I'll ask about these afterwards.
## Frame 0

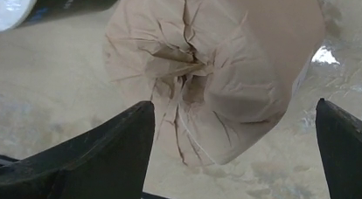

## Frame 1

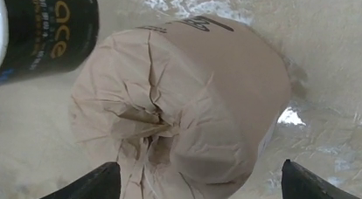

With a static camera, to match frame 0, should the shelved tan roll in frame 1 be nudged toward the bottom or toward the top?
toward the top

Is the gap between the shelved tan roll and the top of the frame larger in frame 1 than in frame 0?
yes

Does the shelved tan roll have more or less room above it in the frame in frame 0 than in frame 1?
less

